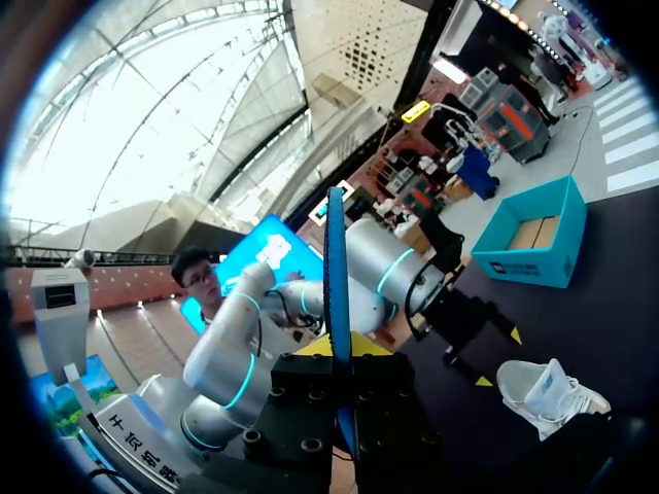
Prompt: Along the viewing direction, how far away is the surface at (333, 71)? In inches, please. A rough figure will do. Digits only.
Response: 174

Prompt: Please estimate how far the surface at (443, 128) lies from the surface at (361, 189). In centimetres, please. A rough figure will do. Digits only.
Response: 314

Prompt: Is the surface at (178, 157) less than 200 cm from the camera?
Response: no

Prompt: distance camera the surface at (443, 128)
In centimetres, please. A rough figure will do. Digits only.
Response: 468

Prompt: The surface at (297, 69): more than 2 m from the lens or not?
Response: yes

